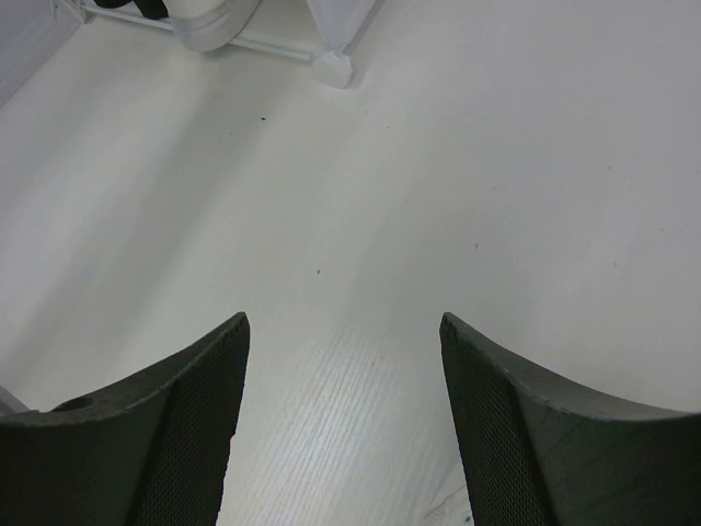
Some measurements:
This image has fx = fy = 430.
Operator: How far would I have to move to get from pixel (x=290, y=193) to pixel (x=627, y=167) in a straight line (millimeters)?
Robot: 254 mm
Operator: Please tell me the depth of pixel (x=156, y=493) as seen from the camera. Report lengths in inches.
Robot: 3.0 in
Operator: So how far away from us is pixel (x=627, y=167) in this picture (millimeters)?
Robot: 296 mm
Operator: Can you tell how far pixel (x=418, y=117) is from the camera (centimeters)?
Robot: 35.8 cm
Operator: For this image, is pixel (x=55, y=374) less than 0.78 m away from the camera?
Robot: yes
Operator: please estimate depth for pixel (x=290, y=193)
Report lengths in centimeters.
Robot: 36.6 cm
